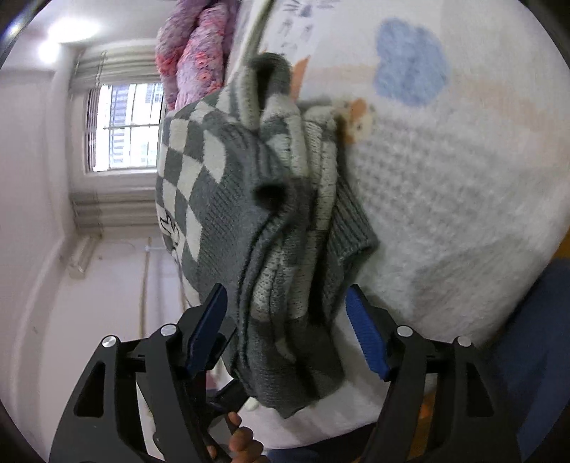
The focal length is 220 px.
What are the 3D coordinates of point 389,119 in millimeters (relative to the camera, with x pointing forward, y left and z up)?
(100, -57, 61)

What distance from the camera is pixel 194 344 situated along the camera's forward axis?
0.228 feet

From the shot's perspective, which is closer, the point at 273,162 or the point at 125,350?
the point at 125,350

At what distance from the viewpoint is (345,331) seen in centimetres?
13.8

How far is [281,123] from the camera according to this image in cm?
11.8

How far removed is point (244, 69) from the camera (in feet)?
0.386

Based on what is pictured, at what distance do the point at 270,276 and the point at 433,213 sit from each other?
0.088 metres

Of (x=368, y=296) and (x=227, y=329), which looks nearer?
(x=368, y=296)

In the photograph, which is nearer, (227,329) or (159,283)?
(227,329)

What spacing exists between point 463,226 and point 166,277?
2.920 meters

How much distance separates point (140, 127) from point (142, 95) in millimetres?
479

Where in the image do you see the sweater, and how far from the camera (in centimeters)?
(257, 214), 11.3 centimeters

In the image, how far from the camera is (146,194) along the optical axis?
266.5cm

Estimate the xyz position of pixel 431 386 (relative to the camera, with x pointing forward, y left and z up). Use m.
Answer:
(0.076, -0.080, -0.085)

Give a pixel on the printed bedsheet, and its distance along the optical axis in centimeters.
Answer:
(463, 160), 6.6 centimeters

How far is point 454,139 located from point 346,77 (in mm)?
95

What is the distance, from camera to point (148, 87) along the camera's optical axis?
2072mm

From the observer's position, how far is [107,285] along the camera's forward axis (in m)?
1.955

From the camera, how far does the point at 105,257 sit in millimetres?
2316

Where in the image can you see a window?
[121, 125]
